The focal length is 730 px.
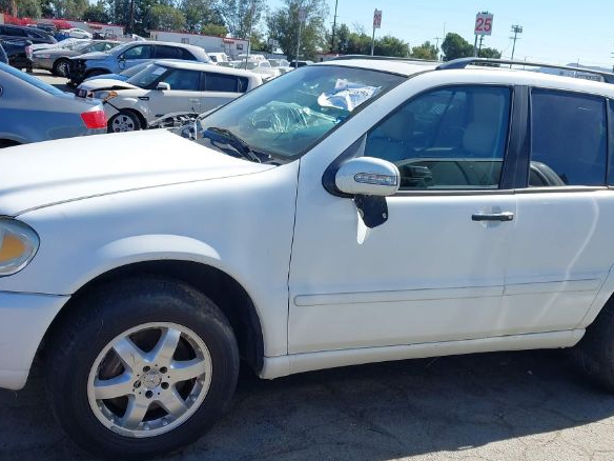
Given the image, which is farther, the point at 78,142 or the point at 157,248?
the point at 78,142

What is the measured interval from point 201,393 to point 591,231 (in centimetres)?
228

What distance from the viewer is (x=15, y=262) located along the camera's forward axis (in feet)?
9.51

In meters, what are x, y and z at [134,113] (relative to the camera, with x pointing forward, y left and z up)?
(12.77, 3.00, 2.04)

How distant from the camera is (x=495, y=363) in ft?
15.7

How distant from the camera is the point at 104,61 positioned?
845 inches

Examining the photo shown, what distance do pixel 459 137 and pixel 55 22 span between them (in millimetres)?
72031

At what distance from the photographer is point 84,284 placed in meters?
2.97

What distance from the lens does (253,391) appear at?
4043 mm

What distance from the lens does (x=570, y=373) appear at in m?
4.73

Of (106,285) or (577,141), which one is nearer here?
(106,285)

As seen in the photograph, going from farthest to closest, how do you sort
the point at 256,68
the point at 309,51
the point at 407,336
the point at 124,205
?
the point at 309,51 > the point at 256,68 > the point at 407,336 > the point at 124,205

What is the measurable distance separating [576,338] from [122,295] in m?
2.63

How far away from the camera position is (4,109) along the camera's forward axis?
23.0 feet

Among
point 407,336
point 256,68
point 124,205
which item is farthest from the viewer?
point 256,68

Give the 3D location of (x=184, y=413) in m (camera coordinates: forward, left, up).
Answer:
(3.25, 0.54, -0.81)

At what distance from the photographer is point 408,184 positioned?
11.7ft

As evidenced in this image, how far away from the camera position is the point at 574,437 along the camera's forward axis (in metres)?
3.88

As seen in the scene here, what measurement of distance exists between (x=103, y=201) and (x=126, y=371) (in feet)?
2.38

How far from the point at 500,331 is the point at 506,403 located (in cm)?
56

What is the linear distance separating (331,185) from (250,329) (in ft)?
2.52

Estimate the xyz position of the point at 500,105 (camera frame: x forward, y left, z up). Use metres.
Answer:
(3.90, -1.05, 0.67)

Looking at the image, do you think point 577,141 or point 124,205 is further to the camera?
point 577,141
